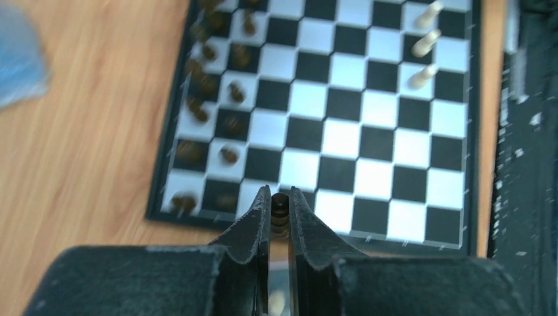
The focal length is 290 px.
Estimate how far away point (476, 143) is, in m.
0.282
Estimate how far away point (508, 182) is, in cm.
29.8
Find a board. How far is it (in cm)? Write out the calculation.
Pixel: (359, 138)
Opposite edges: (165, 121), (478, 128)
Apparent size = √((478 - 165)² + (128 - 121)²) = 313 px
Real size ≈ 31.3 cm
Depth = focal length · real size / apparent size = 290 · 31.3 / 313 = 29.0 cm
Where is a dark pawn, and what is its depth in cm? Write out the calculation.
Pixel: (189, 151)
Opposite edges: (176, 148), (201, 154)
Apparent size = √((201 - 176)² + (154 - 148)²) = 26 px
Real size ≈ 2.5 cm
Depth = focal length · real size / apparent size = 290 · 2.5 / 26 = 27.9 cm
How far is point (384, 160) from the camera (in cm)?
27.8
